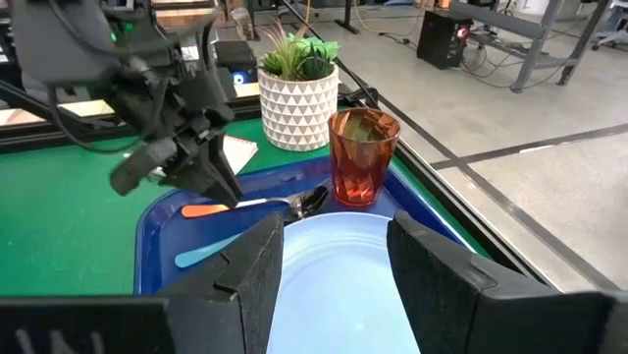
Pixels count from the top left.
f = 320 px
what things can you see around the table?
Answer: a tray, plate, cup, utensils, potted plant and robot arm
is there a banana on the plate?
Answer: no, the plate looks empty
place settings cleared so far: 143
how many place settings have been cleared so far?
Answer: 143 place settings
depth from camera for the orange-handled fork at (208, 208)
(Unit: centimeters)
Answer: Roughly 43.1 centimeters.
right of the claw: the orange-handled fork at (208, 208)? Yes or no?
Answer: No.
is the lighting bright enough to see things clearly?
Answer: yes, it's bright and well lit
